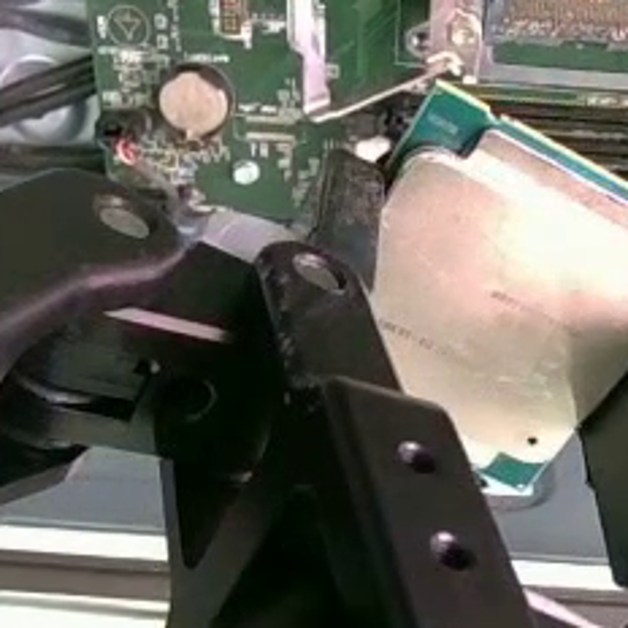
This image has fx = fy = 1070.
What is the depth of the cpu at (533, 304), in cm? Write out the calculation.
Actual size ~ 4.2 cm
Edge pixels: (387, 185), (620, 375)
Size in the image = sqrt((620 - 387)**2 + (375 - 185)**2) = 301 px
Distance from the camera = focal length * actual size / size in the image = 1070 * 4.2 / 301 = 14.9 cm
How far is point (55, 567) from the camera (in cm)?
22.5
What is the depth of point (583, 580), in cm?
22.0
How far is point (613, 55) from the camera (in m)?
0.310
